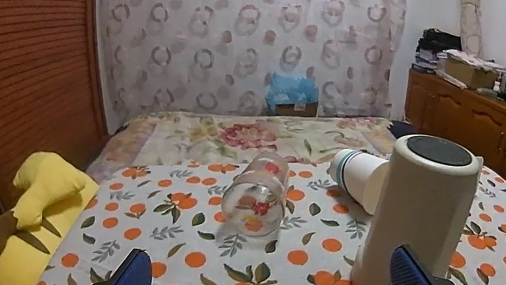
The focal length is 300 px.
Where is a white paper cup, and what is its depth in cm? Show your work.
Pixel: (356, 172)
Edges: (349, 195), (366, 152)
Apparent size = √((366 − 349)² + (195 − 152)²) = 46 px
Actual size ≈ 5.7 cm
Distance = focal length × actual size ÷ apparent size = 300 × 5.7 ÷ 46 = 37.2 cm
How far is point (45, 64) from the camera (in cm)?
73.9
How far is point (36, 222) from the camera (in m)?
0.397
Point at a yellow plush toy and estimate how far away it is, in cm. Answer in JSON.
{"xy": [26, 235], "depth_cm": 37.6}
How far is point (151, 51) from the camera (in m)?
1.951
